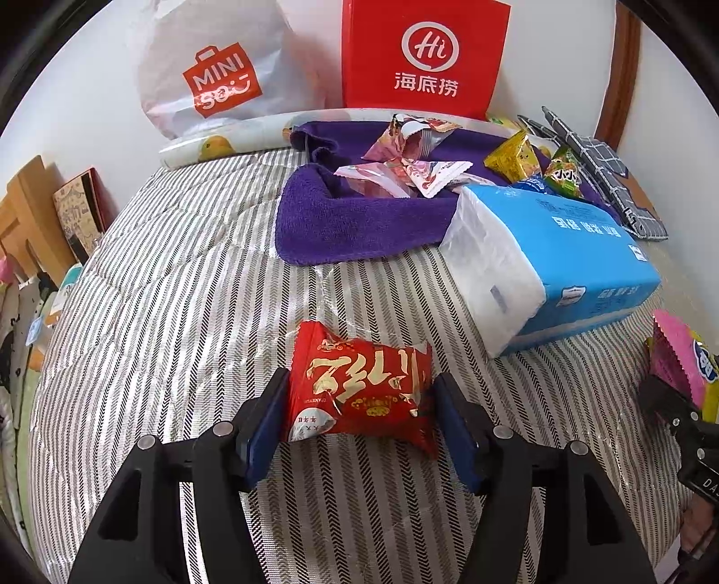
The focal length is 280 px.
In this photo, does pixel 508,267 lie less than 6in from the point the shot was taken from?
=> yes
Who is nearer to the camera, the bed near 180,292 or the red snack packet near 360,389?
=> the red snack packet
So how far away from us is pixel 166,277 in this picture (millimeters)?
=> 159mm
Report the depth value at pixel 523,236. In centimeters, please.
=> 10.9cm
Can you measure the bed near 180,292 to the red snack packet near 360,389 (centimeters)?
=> 13.7cm
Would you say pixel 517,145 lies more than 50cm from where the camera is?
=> no
